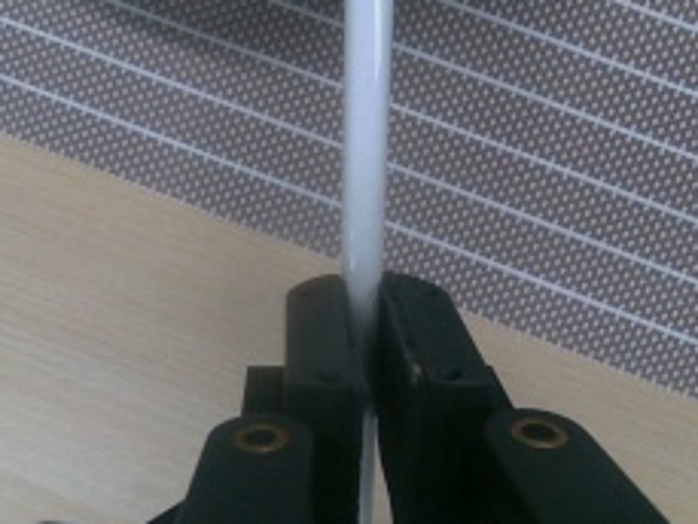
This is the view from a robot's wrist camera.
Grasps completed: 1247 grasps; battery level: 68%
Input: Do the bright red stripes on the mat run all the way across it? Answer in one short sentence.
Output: The stripes on the mat are pale and whitish, not bright red.
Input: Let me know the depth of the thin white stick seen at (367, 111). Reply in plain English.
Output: Maybe 8.9cm.
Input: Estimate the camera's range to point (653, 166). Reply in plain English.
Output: 15.6cm, roughly.
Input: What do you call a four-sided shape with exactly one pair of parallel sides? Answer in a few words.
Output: A trapezoid (or trapezium)
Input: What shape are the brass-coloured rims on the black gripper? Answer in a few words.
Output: Round, like rings
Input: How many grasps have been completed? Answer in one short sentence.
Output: 1247 grasps have been completed.
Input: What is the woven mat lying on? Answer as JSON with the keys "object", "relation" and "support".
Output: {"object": "woven mat", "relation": "on", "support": "light wooden surface"}
